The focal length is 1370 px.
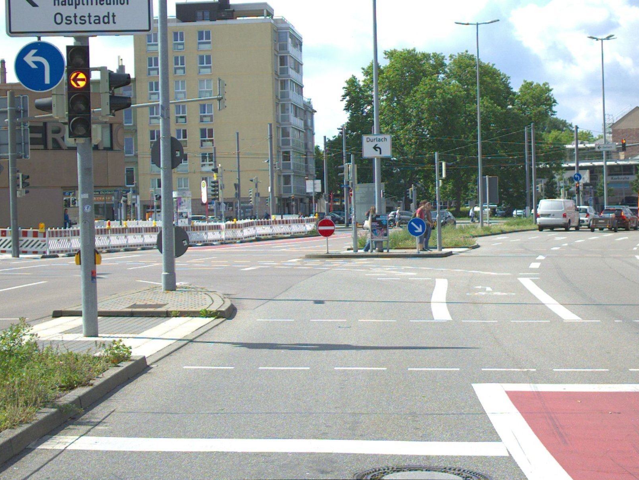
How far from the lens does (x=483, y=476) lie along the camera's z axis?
26.2 ft

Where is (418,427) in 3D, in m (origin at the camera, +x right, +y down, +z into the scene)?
(0.70, 1.31, 9.68)

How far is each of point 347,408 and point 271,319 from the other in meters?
8.67

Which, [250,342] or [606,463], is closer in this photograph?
[606,463]

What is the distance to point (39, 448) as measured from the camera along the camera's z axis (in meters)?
8.61

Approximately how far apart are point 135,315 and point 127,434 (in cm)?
1003

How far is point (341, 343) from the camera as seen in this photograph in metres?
15.9

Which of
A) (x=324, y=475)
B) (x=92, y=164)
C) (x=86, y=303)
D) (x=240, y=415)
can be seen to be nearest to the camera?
(x=324, y=475)

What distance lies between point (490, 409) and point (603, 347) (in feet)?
17.3

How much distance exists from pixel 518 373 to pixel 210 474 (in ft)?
18.6

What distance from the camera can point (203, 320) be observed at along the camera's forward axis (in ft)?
61.6

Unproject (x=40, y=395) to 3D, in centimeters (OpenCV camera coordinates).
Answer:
(-200, 110, 984)

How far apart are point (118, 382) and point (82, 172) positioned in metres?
57.4

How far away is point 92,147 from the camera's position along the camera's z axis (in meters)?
68.5

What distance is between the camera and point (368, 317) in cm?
1967

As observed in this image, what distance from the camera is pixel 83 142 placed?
68144 mm

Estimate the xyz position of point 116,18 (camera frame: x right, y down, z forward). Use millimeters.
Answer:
(-2385, -2586, 16115)

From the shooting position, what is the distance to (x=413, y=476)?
7.94 m

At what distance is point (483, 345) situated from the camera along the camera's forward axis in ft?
51.0

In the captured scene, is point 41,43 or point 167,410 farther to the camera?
point 41,43

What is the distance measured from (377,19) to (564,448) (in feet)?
120

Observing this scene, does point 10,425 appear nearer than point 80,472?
No

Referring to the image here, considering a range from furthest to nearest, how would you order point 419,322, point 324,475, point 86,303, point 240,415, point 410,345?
point 86,303, point 419,322, point 410,345, point 240,415, point 324,475
